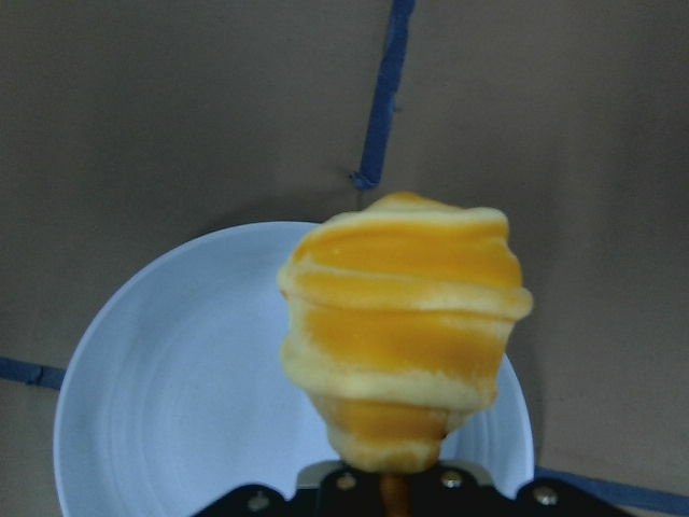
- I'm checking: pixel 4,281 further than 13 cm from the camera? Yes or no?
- Yes.
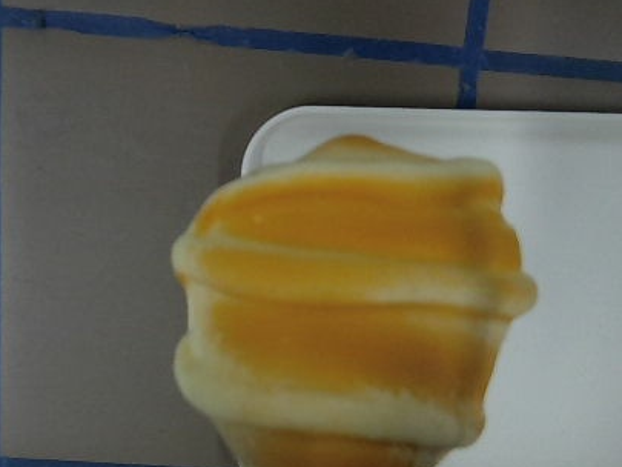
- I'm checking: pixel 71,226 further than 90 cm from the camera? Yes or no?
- No.
